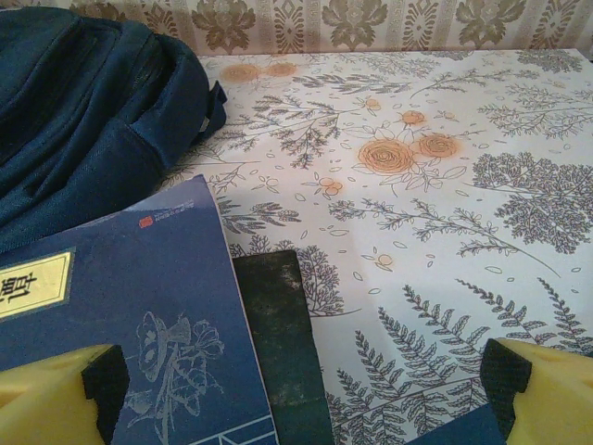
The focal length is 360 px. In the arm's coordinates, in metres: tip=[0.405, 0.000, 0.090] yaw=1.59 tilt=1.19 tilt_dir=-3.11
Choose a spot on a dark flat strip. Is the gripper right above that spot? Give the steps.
Dark flat strip: pixel (278, 343)
Spot straight below the gripper: (309, 422)
Error right in the picture ≈ -0.012 m
Error up in the picture ≈ 0.032 m
Picture right, in the arm's axes = (cos(yaw), sin(yaw)) = (cos(1.59), sin(1.59)) = (-0.019, 1.000)
Picture up, in the arm's axes = (-sin(yaw), cos(yaw)) = (-1.000, -0.019)
Move = error right · picture right + error up · picture up = -0.012 · (-0.019, 1.000) + 0.032 · (-1.000, -0.019) = (-0.032, -0.013) m
Goal = tip + move = (0.405, 0.000) + (-0.032, -0.013) = (0.373, -0.013) m
Distance to move = √((-0.032)² + (-0.013)²) = 0.035 m
Lined up (within 0.02 m)? 0.035 ≥ 0.02, so no
